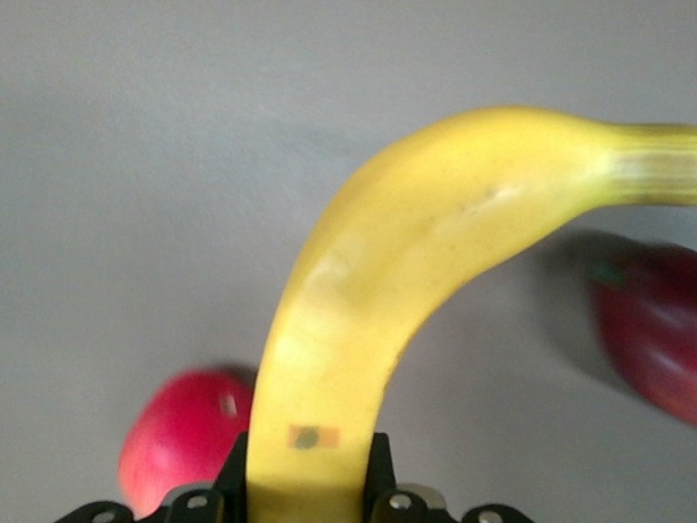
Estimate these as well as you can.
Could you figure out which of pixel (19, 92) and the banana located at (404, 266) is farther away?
Of pixel (19, 92) and the banana located at (404, 266), the one farther from the camera is pixel (19, 92).

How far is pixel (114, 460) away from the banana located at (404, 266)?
The real-world distance between pixel (114, 460) and the banana located at (404, 266) is approximately 277mm.

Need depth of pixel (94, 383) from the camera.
The camera depth at pixel (94, 383) is 303mm.

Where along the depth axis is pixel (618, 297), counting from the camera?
The distance from the camera to pixel (618, 297) comes out to 211mm.

